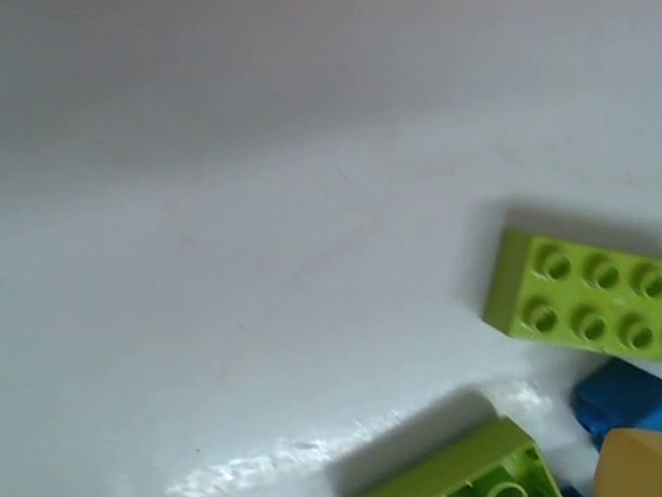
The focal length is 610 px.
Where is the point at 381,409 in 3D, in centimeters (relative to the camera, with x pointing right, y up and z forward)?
(1.6, -5.3, 20.3)

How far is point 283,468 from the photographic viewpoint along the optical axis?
199 mm

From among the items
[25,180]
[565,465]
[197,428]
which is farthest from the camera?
[565,465]

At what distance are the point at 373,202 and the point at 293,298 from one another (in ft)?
0.128

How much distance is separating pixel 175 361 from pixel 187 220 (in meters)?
0.044

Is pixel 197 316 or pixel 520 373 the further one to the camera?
pixel 520 373

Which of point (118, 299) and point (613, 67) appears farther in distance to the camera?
point (613, 67)

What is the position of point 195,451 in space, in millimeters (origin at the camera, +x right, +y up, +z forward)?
(-43, -65, 192)

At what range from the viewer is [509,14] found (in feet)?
0.629

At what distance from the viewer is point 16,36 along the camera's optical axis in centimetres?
16.4

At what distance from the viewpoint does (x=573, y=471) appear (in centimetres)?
22.0

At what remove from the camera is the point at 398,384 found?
202mm

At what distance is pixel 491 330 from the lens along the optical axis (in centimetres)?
20.6

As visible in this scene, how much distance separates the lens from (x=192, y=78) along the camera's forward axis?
0.575ft

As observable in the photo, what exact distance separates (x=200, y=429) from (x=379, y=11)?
141 mm

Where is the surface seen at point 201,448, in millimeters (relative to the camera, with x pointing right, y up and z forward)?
(-41, -64, 192)

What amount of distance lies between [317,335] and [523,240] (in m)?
0.069

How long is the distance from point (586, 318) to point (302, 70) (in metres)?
0.112

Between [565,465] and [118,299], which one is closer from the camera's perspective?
[118,299]

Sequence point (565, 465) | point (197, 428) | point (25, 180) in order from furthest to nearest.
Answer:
1. point (565, 465)
2. point (197, 428)
3. point (25, 180)

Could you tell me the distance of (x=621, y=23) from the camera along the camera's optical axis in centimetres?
20.0

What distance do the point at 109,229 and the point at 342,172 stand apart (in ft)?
0.239

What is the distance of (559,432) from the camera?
21.7 cm
